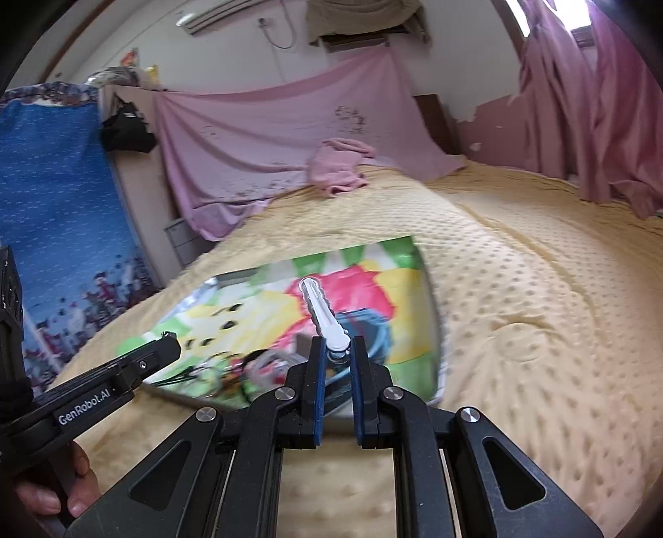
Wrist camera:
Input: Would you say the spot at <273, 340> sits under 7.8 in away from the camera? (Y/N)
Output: N
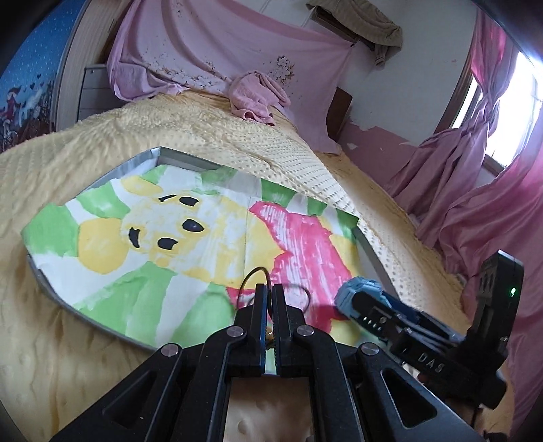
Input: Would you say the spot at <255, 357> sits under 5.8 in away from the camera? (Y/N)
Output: Y
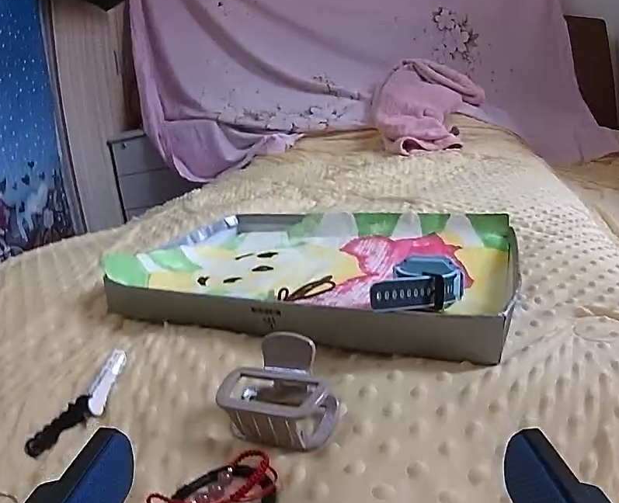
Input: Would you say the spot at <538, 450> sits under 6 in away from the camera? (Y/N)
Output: Y
